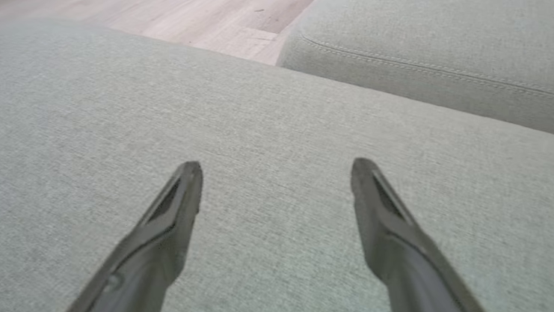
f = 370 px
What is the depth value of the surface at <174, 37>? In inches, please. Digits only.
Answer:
46.8
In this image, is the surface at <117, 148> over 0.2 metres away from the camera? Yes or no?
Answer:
Yes
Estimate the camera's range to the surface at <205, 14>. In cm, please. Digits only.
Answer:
132.4
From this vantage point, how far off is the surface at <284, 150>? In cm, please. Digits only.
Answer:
24.8
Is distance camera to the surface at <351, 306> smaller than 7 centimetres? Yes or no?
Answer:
No
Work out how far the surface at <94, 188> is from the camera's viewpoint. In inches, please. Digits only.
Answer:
8.8
